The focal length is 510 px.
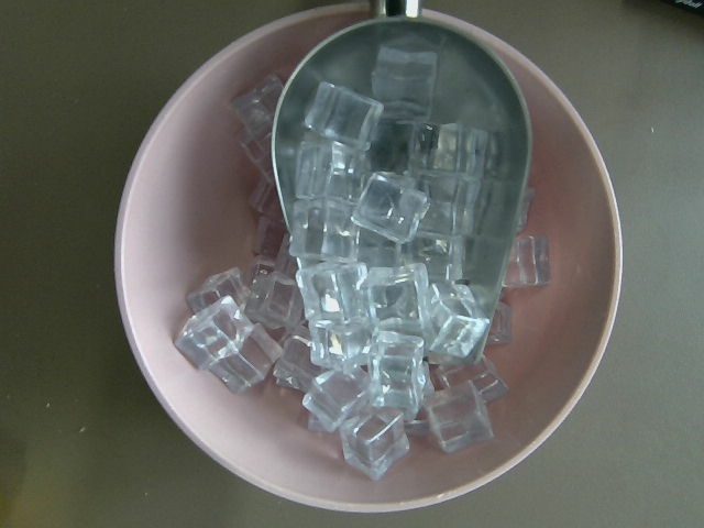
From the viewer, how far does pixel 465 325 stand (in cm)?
20.8

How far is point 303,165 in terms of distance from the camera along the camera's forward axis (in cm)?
20.8

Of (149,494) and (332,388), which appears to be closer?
(332,388)

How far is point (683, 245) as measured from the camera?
0.309m

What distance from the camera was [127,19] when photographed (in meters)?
0.289

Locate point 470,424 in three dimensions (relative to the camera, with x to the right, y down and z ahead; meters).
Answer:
(0.052, 0.072, 0.227)

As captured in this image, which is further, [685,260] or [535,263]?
[685,260]

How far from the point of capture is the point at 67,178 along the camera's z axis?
0.952 ft

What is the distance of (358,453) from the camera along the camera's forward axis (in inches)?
8.85

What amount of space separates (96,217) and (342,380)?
0.583ft

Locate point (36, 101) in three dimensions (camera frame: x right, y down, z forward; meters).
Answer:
(-0.180, -0.091, 0.288)

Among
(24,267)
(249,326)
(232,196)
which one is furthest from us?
(24,267)

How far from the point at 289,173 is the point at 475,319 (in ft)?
0.318

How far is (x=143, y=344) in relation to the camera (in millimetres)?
202

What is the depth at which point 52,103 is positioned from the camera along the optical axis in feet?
0.946

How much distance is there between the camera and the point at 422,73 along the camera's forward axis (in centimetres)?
20.4

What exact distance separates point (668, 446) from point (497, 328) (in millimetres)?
154

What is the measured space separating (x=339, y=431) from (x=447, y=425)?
5.0cm

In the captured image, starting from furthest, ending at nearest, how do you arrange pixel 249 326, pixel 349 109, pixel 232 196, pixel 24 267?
1. pixel 24 267
2. pixel 232 196
3. pixel 249 326
4. pixel 349 109

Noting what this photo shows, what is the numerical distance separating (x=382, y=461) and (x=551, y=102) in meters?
0.166

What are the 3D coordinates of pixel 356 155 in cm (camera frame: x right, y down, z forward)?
(0.1, -4.4, 20.9)

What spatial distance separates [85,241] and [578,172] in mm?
262

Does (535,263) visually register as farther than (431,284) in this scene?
Yes
